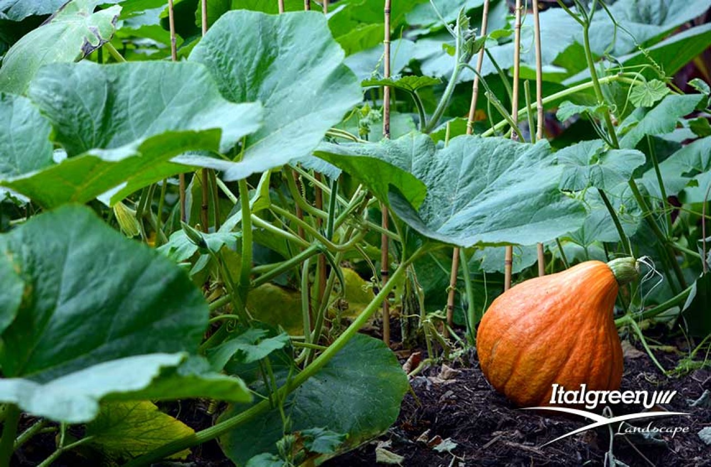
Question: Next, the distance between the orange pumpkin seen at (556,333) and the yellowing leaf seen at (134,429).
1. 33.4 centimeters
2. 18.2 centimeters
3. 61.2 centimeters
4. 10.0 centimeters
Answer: 3

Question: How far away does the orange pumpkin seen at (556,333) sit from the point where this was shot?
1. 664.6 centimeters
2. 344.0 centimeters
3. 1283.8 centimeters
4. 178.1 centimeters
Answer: 4

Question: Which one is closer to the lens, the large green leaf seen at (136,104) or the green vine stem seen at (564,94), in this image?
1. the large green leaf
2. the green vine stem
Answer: 1

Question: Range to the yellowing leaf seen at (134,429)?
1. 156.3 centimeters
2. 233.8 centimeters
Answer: 1

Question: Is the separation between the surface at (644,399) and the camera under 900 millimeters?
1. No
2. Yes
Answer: 1

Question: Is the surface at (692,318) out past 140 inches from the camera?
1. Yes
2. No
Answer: 2

